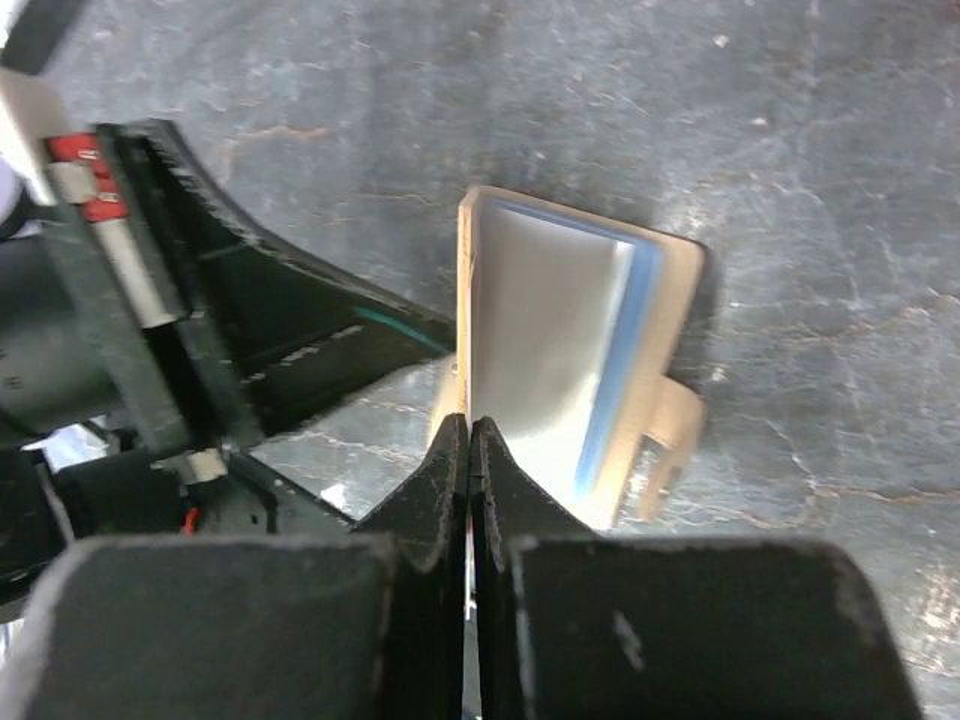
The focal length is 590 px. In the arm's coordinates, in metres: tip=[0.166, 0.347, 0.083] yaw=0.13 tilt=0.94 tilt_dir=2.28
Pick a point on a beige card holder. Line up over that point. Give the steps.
Beige card holder: at (657, 413)
Going straight down, the gripper lands at: (586, 390)
Offset right in the image ≈ 0.024 m
Offset up in the image ≈ -0.006 m
Image right, in the arm's axes = (cos(yaw), sin(yaw)) = (cos(0.13), sin(0.13)) = (0.992, 0.130)
Image up, in the arm's axes = (-sin(yaw), cos(yaw)) = (-0.130, 0.992)
Move = offset right · image right + offset up · image up = 0.024 · (0.992, 0.130) + (-0.006) · (-0.130, 0.992) = (0.025, -0.003) m
Target = tip + move = (0.166, 0.347) + (0.025, -0.003) = (0.191, 0.344) m
Distance to move = √(0.025² + (-0.003)²) = 0.025 m
Lined up before the move (within 0.02 m)? 0.025 ≥ 0.02, so no
